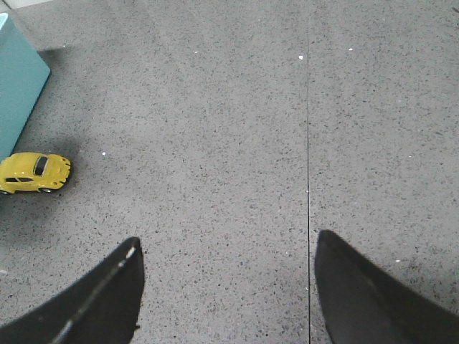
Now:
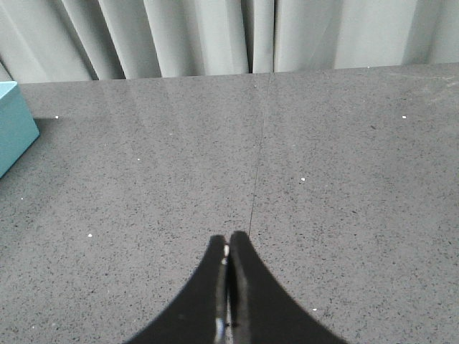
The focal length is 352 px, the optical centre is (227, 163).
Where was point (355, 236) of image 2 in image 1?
[442, 165]
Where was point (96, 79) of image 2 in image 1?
out of view
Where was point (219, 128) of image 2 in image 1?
[254, 37]
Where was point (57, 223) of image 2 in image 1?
[93, 177]
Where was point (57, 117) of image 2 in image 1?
[64, 46]
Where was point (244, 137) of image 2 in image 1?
[287, 46]
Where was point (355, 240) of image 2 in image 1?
[442, 171]
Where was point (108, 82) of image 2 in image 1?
out of view
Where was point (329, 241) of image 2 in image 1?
[409, 174]
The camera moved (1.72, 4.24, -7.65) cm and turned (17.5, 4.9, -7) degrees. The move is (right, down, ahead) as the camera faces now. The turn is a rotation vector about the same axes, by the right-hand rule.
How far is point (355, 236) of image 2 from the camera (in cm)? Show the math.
In image 1: (442, 165)
Lens distortion: small
With the camera's turn undone = (442, 165) rotated by (-17.5, -4.9, 7) degrees = (405, 299)
Parallax in y = 299 − 236 = 63 px
Pixels from centre = 299 − 163 = 136 px
Depth = (focal length × move down − pixels from centre × move ahead) ÷ parallax = (352 × 4.24 − 136 × (-7.65)) ÷ 63 = (1492.48 − (-1040.4)) ÷ 63 = 2532.88 ÷ 63 = 40.2 cm
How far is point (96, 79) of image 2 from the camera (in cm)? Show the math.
In image 1: out of view, so can't triangulate
Depth by eye ≈ 80.3 cm
